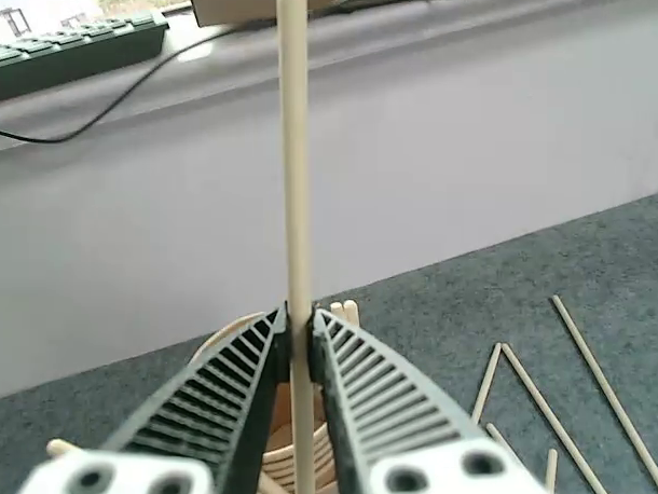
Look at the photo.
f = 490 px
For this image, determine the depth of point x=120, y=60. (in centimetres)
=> 35
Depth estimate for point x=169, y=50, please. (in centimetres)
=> 36
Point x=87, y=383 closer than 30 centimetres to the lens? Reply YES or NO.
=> NO.
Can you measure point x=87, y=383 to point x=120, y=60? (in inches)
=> 13
